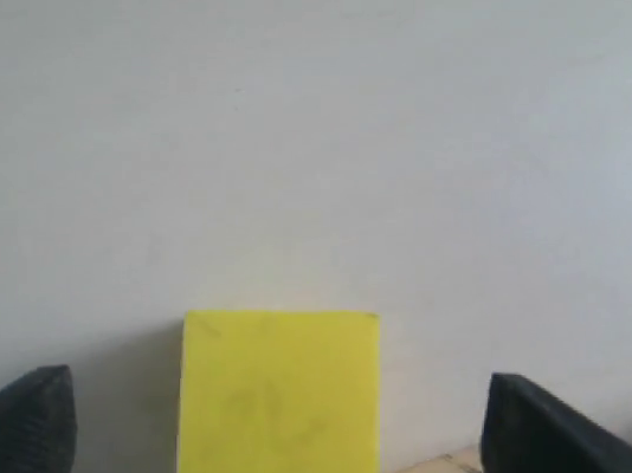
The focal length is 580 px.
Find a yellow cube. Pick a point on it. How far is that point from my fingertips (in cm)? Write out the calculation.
Where the fingertips would meet: at (288, 412), depth ≈ 12.0 cm
Yellow cube: at (278, 436), depth ≈ 17.1 cm
Ahead = object depth − fingertip depth = 17.1 − 12.0 = 5.1 cm
Right of the fingertips ≈ -0.2 cm
Down from the fingertips ≈ 2.1 cm
Distance = √(ahead² + right² + down²) = √(5.1² + (-0.2)² + 2.1²) = 5.5 cm
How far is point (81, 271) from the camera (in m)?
0.23
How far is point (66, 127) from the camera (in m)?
0.24
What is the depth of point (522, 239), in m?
0.25
